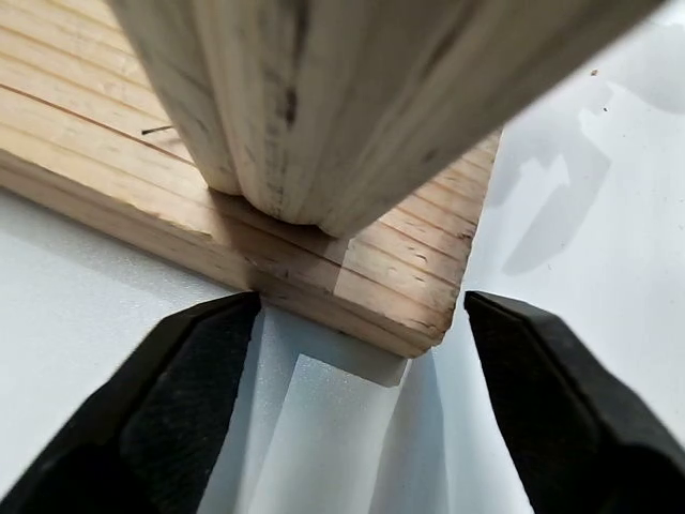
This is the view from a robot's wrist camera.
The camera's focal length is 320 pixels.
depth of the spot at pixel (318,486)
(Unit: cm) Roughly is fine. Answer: 9 cm
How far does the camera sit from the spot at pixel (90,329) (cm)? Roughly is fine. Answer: 9 cm
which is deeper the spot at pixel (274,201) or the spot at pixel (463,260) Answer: the spot at pixel (463,260)
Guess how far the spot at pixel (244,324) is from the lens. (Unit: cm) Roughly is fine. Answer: 9 cm
